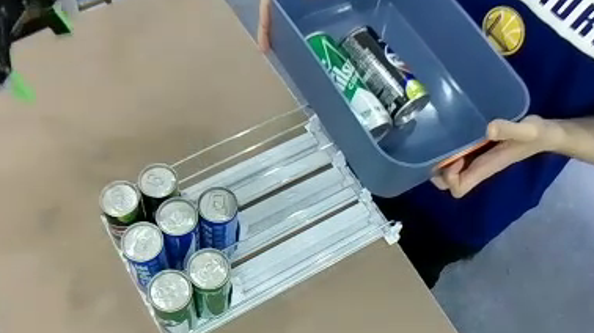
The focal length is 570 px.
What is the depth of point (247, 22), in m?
2.12
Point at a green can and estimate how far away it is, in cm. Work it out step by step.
Position in the image: (209, 269)
Edges: (192, 287), (230, 278)
Apparent span = √((230 − 192)² + (287 − 278)²) = 39 px
Actual span ≈ 4.6 cm
Depth = focal length × actual span ÷ apparent span = 570 × 4.6 ÷ 39 = 67.2 cm
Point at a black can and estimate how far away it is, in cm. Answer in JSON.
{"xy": [387, 76], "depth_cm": 60.6}
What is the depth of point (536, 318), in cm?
184.0
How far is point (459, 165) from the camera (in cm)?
59.5
